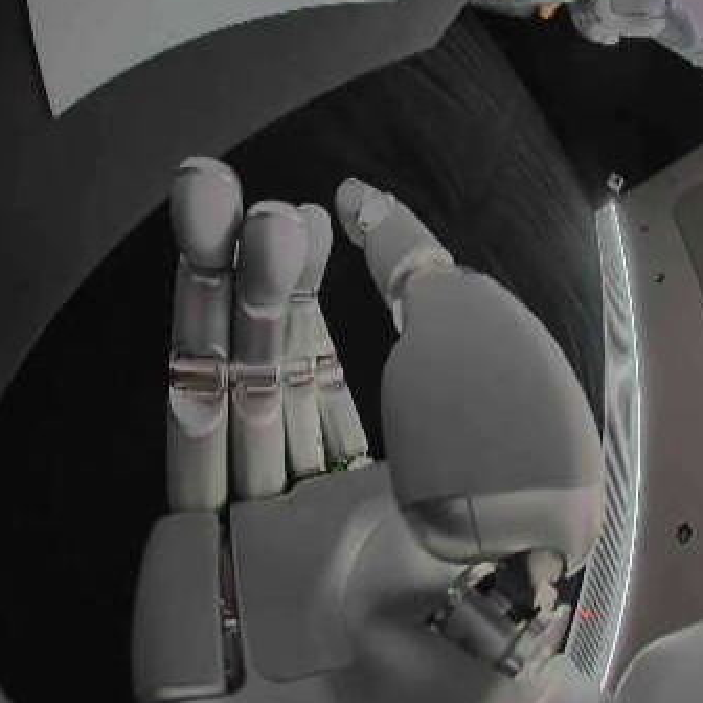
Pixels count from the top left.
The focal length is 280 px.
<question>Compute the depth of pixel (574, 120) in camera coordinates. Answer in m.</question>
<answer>Maybe 1.82 m.</answer>
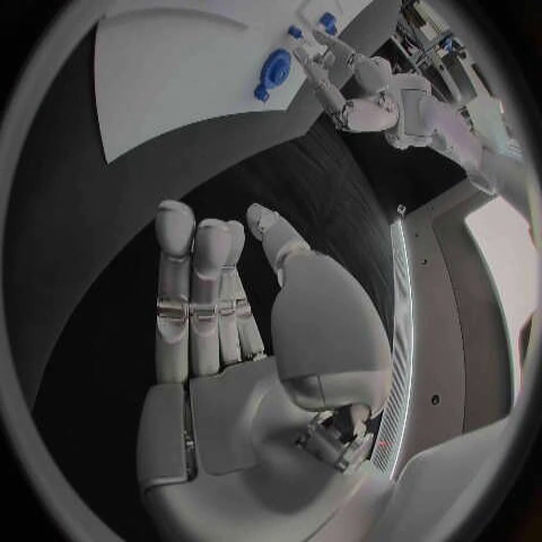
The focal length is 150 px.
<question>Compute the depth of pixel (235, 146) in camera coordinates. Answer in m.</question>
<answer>Maybe 0.28 m.</answer>
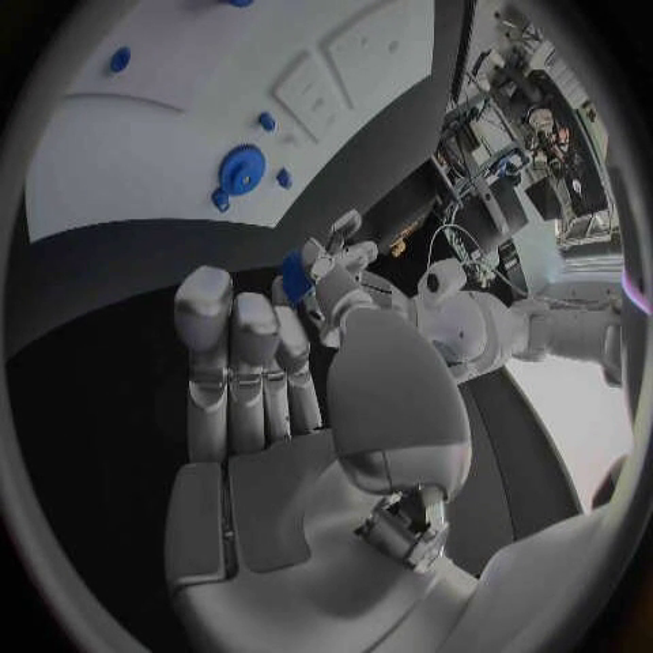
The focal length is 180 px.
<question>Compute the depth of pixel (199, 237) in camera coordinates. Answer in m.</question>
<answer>Maybe 0.23 m.</answer>
